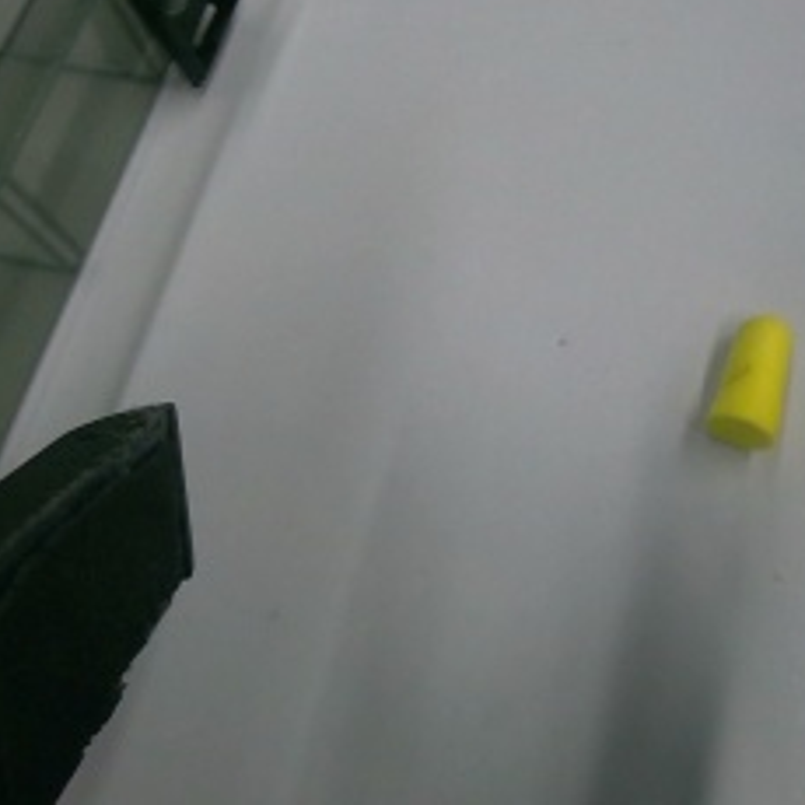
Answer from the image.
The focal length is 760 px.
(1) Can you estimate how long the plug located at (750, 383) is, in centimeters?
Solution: 2.6 centimeters
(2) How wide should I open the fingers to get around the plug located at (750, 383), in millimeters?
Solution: 12 millimeters
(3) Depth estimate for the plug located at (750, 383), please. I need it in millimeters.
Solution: 137 millimeters
